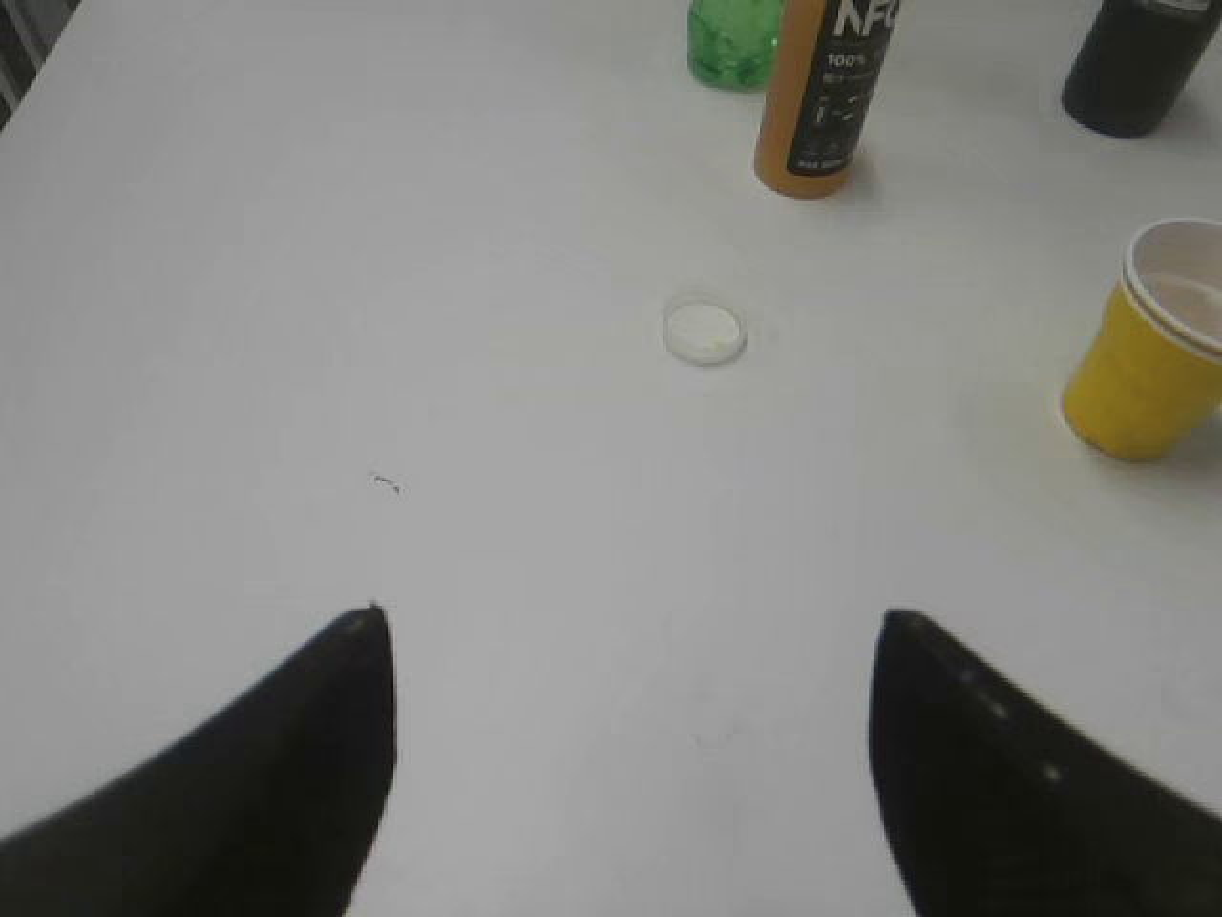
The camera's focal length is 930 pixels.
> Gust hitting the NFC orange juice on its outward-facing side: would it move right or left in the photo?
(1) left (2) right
1
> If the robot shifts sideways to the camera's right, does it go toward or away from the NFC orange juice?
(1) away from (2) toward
2
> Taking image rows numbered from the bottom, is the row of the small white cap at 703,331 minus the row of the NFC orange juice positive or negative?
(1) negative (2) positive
1
